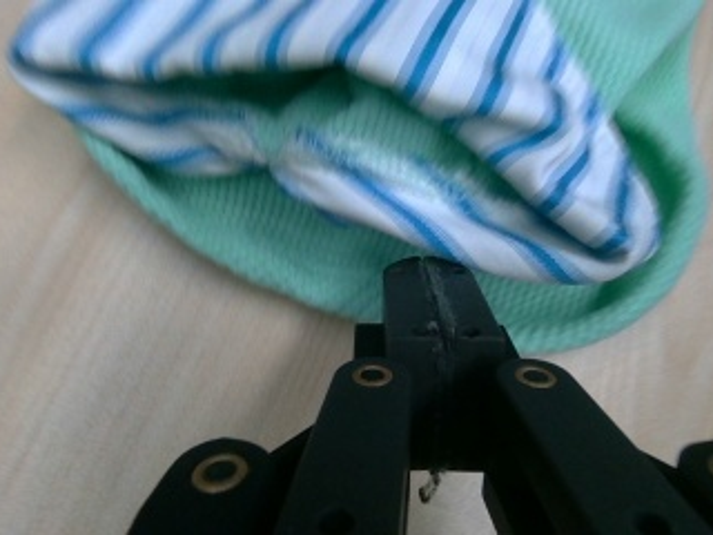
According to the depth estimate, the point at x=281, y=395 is 0.114 m from the camera.
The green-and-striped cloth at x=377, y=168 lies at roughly 0.088 m from the camera.
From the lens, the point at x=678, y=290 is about 0.129 m away.
